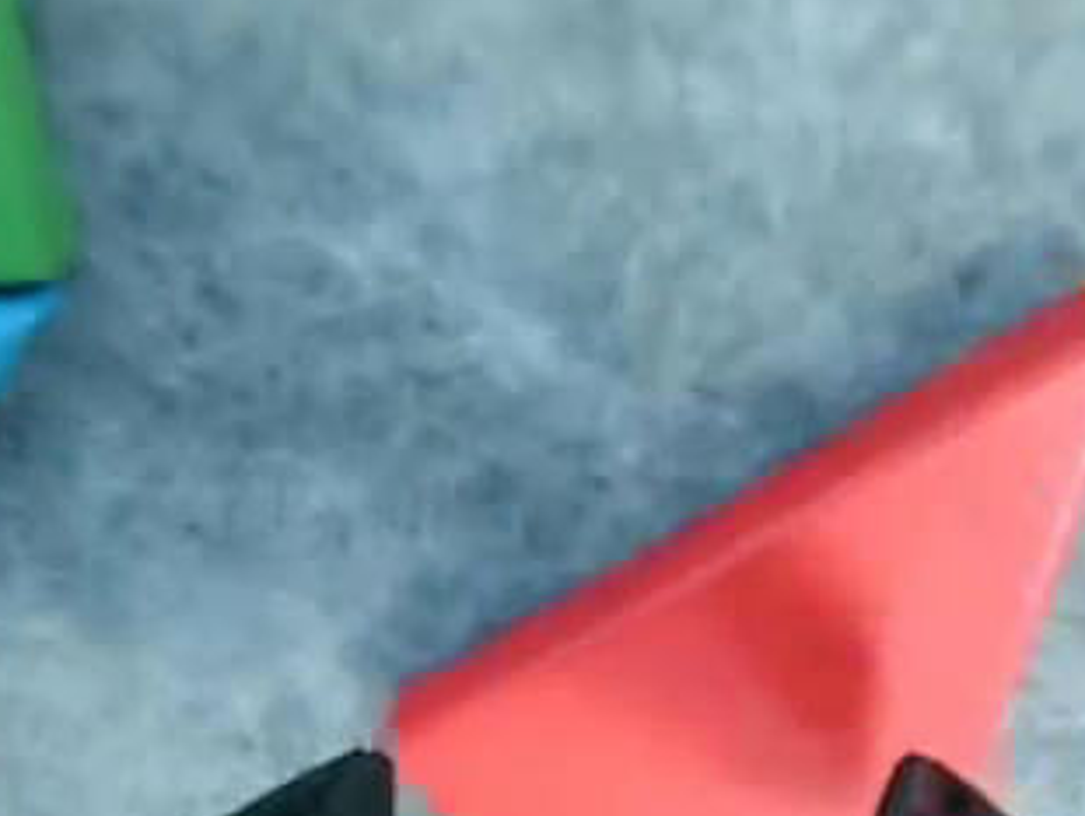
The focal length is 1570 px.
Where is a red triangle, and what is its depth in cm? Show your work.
Position in the image: (659, 758)
Opposite edges: (557, 603), (990, 767)
Size in the image = √((990 − 557)² + (767 − 603)²) = 463 px
True size ≈ 3.8 cm
Depth = focal length × true size / size in the image = 1570 × 3.8 / 463 = 12.9 cm
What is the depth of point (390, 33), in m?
0.113
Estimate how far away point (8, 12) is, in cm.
10.9
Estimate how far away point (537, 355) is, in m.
0.123
